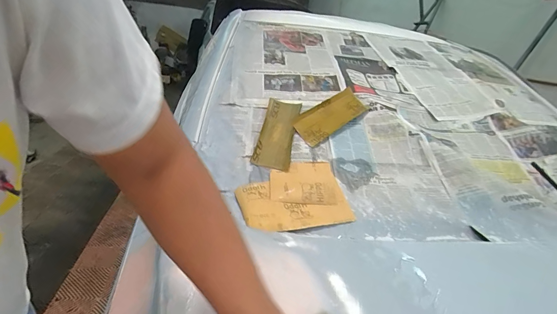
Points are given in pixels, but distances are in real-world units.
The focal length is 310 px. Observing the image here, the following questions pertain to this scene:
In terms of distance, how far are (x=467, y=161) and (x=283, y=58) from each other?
59.7cm

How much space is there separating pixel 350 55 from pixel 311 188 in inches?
24.48

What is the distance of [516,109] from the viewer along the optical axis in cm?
109.1

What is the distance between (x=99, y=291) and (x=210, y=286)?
1.621 meters

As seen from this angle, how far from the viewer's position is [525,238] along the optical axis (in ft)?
2.030

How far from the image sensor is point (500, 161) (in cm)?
83.6

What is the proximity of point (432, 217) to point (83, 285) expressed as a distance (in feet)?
5.633

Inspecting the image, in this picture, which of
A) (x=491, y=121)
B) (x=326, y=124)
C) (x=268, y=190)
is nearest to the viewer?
(x=268, y=190)

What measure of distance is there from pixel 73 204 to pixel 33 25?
101.69 inches

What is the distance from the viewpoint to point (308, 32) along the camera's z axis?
1.169m

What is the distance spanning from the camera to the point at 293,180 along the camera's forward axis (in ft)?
2.265

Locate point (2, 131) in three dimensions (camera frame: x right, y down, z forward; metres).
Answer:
(-0.187, -0.017, 0.211)

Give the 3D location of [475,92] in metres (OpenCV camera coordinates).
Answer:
(0.677, -0.222, 1.068)

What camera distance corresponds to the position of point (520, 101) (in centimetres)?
113.6

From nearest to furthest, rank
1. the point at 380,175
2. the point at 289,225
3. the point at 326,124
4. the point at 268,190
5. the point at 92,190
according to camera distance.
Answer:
the point at 289,225, the point at 268,190, the point at 380,175, the point at 326,124, the point at 92,190

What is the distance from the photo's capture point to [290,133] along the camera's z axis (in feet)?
2.527

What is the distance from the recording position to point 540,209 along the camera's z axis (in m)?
0.680

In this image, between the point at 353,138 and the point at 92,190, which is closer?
the point at 353,138

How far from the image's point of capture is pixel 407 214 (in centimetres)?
66.4

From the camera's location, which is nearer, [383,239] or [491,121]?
[383,239]

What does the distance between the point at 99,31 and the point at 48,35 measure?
0.035 m

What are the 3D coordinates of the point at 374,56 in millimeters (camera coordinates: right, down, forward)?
(337, -351, 1089)
